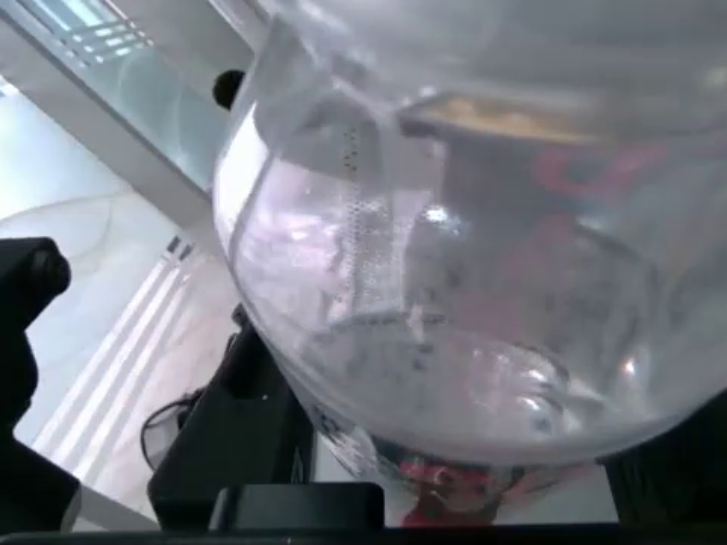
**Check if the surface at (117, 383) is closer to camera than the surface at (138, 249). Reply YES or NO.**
YES

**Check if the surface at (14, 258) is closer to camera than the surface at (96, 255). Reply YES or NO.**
YES

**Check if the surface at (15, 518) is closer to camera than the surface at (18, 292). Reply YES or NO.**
NO

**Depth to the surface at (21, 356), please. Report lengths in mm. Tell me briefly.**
About 218 mm from the camera.

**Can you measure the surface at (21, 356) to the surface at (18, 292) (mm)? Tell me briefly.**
Around 28 mm, point to point.

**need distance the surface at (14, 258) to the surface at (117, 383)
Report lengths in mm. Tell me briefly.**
It comes to 1339 mm.

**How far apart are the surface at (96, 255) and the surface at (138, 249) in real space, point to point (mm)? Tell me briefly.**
About 140 mm.

